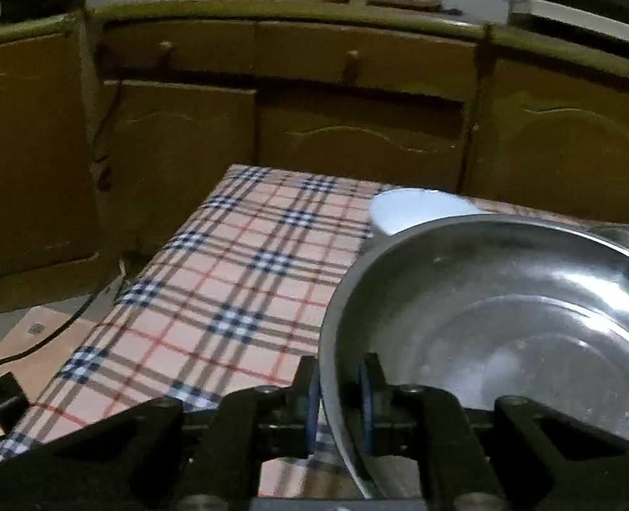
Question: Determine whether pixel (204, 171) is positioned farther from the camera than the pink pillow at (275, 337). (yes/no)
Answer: no pink pillow in this image

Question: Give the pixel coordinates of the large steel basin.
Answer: (533, 329)

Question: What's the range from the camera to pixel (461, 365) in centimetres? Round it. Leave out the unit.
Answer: 19

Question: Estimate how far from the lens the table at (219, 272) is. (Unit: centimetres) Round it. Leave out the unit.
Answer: 46

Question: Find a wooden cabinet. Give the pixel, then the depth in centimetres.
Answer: (357, 109), 78 cm

